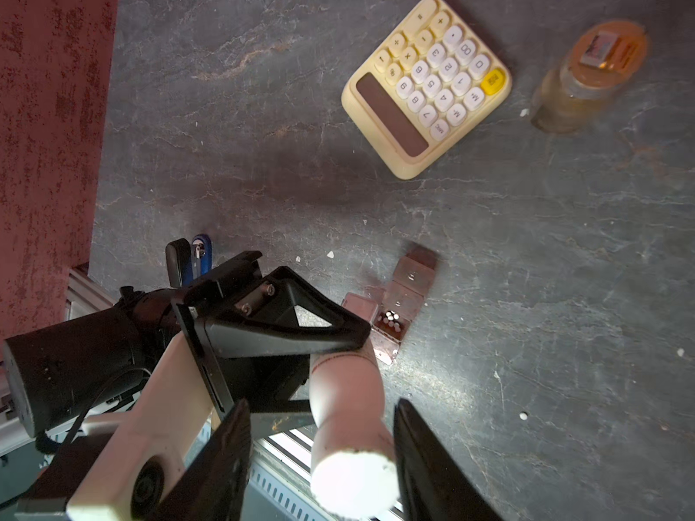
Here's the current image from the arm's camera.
What's the range from the camera to the amber bottle near x=587, y=77 in centimeters?
About 20.3 centimetres.

Judging by depth only, is point x=600, y=134 nearer to the viewer than point x=355, y=126? Write 1 for yes and 0 for no.
1

Judging from the image, how far is the amber bottle near x=587, y=77 from point x=518, y=163 in centimeters?
About 10.2 centimetres.

Can you measure point x=355, y=126 to point x=181, y=433 in centimeters?
About 32.5 centimetres.

